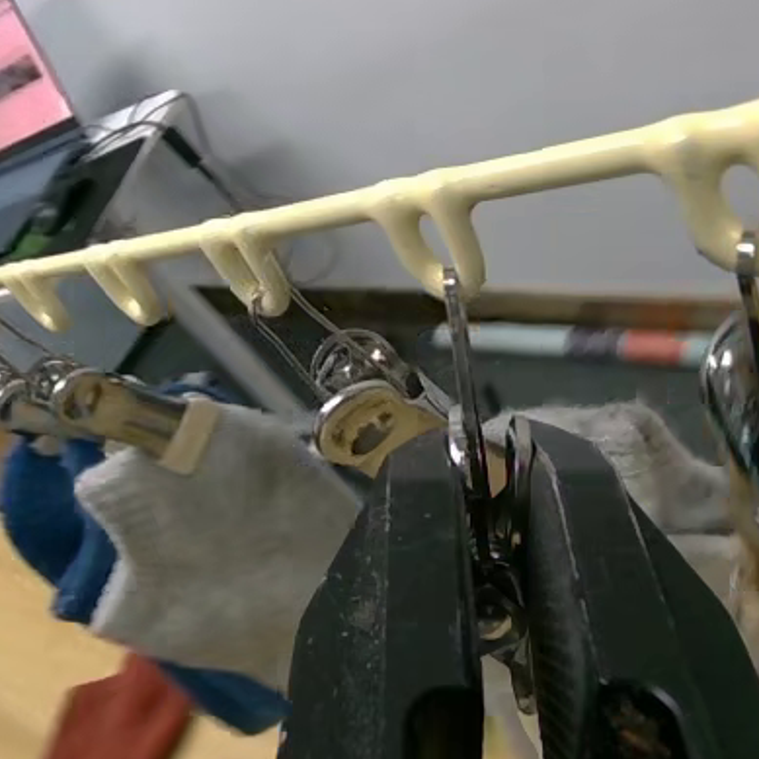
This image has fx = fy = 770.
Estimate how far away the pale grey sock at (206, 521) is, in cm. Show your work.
Actual size: about 8.3 cm
Edge pixels: (152, 657), (251, 411)
Size in the image = sqrt((251 - 152)^2 + (657 - 411)^2) = 265 px
Distance = focal length * actual size / size in the image = 770 * 8.3 / 265 = 24.1 cm
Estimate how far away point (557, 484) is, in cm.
8.1
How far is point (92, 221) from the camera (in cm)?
95.8
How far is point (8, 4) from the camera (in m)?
1.13
